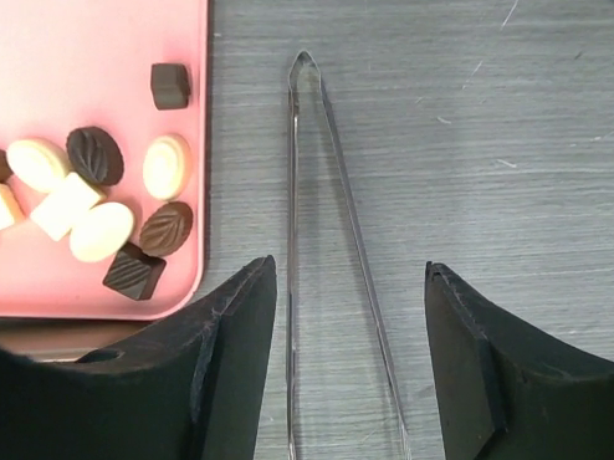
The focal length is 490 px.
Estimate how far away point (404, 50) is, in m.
0.291
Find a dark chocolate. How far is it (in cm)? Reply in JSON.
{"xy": [134, 274], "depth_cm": 27.7}
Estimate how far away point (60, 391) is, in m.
0.046
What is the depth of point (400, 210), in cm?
30.0
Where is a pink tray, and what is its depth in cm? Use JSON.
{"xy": [71, 10], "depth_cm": 27.6}
